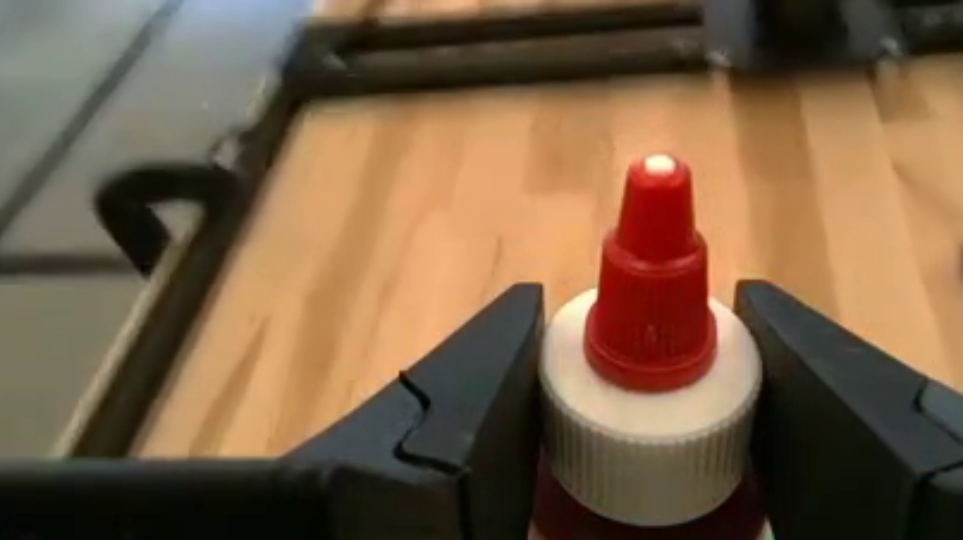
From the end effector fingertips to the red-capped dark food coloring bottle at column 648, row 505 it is 3 centimetres.
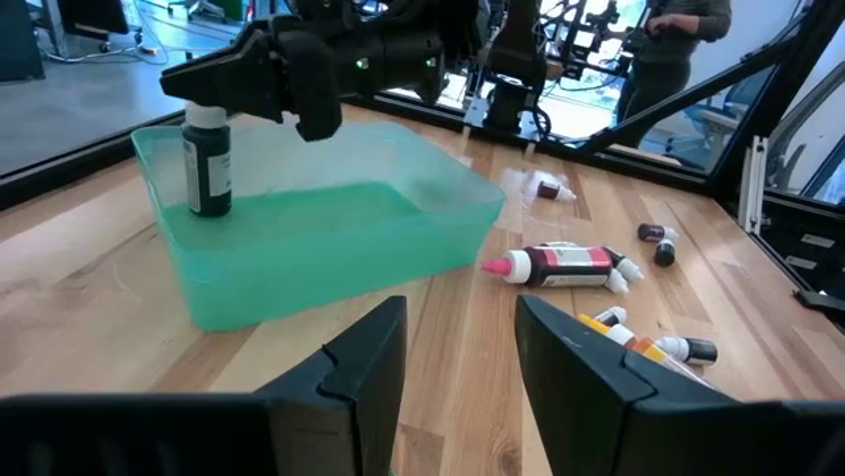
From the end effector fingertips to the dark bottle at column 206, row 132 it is 30 centimetres.
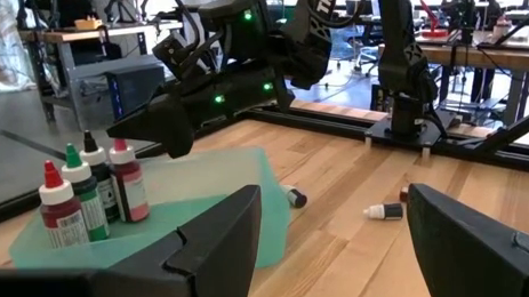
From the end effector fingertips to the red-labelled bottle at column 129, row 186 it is 41 centimetres.
